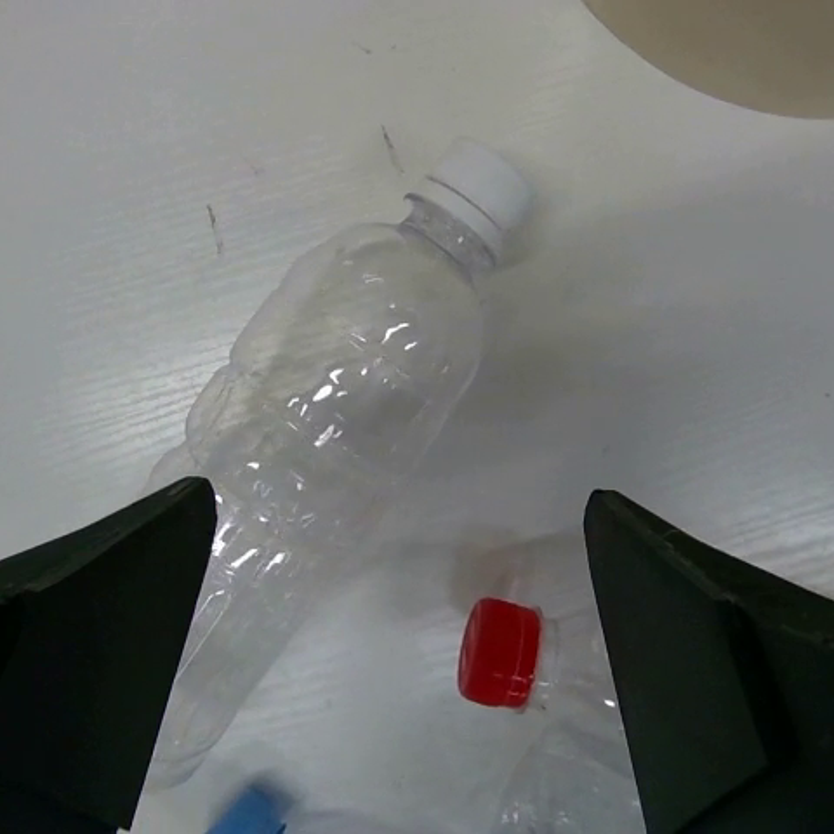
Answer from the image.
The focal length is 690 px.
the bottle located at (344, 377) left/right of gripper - Left.
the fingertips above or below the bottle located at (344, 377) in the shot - Below.
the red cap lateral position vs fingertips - Right by 2.9 cm.
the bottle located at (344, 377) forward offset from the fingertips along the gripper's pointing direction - 7.2 cm.
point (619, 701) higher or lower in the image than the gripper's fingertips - Lower.
